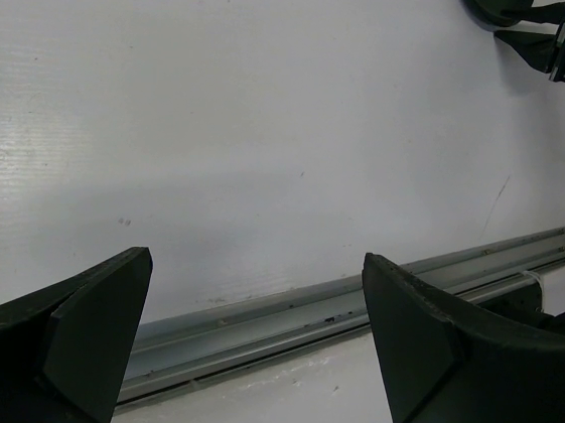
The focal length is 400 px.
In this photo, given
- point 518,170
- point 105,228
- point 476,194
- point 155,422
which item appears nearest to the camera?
point 105,228

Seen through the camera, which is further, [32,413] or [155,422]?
[155,422]

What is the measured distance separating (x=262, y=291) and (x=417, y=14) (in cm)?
34.2

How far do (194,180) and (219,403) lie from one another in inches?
7.62

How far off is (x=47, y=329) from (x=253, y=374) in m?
0.30

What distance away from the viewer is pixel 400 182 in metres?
0.44

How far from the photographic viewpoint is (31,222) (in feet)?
0.88

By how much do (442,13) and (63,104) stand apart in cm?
41.3

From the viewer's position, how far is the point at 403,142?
0.44 metres

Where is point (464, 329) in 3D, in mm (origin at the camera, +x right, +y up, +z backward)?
(35, -23, -77)

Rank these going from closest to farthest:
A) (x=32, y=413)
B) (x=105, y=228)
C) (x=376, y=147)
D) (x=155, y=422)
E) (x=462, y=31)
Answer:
(x=32, y=413) → (x=105, y=228) → (x=155, y=422) → (x=376, y=147) → (x=462, y=31)

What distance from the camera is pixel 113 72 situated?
28.7 cm

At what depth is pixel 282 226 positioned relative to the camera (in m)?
0.37

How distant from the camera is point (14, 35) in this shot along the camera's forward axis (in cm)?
25.5

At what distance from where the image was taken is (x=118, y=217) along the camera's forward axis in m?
0.29

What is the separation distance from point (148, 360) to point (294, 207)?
7.18 inches

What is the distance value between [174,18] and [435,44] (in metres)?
0.30

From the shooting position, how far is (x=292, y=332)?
388 millimetres

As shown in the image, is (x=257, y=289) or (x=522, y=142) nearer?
(x=257, y=289)

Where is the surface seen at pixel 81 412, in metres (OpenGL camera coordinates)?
(-0.050, -0.050, -0.096)

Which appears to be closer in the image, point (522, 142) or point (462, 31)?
point (462, 31)

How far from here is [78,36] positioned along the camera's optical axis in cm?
27.4

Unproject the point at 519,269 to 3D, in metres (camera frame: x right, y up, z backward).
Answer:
(0.347, -0.085, -0.585)
